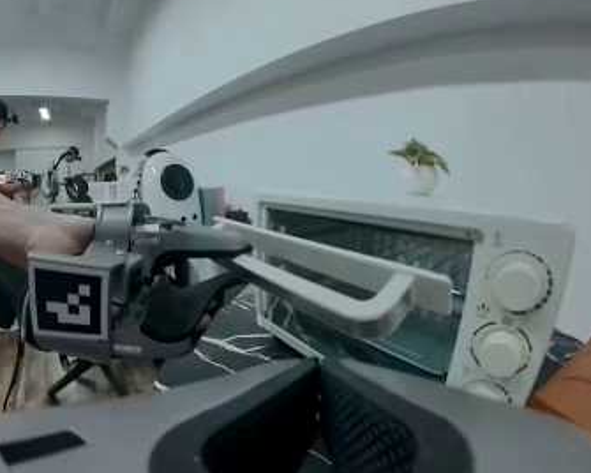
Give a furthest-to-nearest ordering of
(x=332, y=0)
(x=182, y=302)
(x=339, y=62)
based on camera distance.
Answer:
1. (x=339, y=62)
2. (x=332, y=0)
3. (x=182, y=302)

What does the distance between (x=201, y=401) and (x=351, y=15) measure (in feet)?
3.08

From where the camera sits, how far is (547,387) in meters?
0.20

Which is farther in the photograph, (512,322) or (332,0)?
(332,0)

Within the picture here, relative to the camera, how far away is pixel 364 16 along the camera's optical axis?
0.62 m

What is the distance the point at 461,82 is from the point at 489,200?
347 millimetres

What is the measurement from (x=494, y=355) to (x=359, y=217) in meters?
0.19

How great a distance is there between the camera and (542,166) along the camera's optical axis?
1.585 ft

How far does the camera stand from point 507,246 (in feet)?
0.56

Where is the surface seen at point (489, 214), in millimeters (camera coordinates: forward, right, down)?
(179, 154, -17)

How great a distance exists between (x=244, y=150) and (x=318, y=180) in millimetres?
548

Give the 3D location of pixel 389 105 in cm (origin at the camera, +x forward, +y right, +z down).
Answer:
(76.7, 29.6, -42.7)

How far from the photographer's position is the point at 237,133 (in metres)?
1.40

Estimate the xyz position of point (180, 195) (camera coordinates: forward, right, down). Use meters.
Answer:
(1.241, -0.556, -0.197)

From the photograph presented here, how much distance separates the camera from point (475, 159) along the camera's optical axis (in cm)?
60.6

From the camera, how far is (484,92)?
0.55 metres

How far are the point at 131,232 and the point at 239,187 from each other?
1.27 m

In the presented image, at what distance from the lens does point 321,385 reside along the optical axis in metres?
0.10

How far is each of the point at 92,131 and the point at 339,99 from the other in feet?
15.43

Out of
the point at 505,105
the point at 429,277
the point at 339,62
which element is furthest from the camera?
the point at 339,62

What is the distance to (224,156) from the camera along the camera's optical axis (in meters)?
1.51

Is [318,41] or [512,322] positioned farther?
[318,41]
